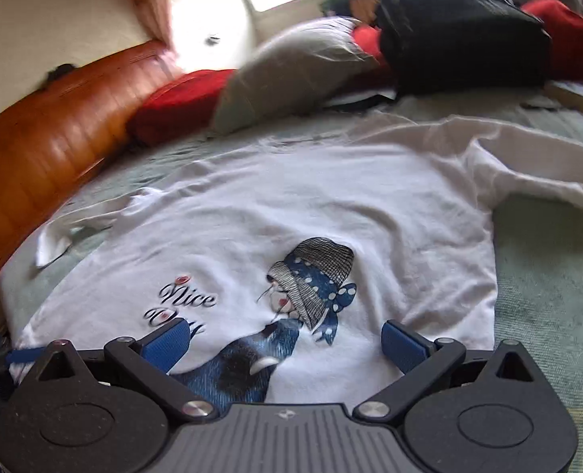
**Question:** When you look at this picture and think about how far things are from the camera, which would you say is nearer, the shirt at pixel column 337, row 203 or point column 76, row 97?
A) point column 76, row 97
B) the shirt at pixel column 337, row 203
**Answer:** B) the shirt at pixel column 337, row 203

**Question:** I need to know: is the wooden headboard at pixel column 56, row 118 nearer the camera than point column 470, row 254 is?
A) Yes
B) No
**Answer:** B) No

**Question:** Between point column 326, row 255 and point column 241, row 197, how much farther out is the latter?
A) 0.06 meters
B) 0.12 meters
C) 0.58 meters
D) 0.27 meters
**Answer:** B) 0.12 meters

**Question:** please estimate depth for point column 234, row 371
A) 0.04 meters
B) 0.09 meters
C) 0.06 meters
D) 0.15 meters
**Answer:** D) 0.15 meters

**Question:** Checking: how far is point column 76, row 97 from the wooden headboard at pixel column 56, row 118?
A) 0.15 meters
B) 0.07 meters
**Answer:** A) 0.15 meters

**Question:** Would point column 333, row 53 be farther from the viewpoint than point column 226, row 312?
A) No
B) Yes
**Answer:** B) Yes

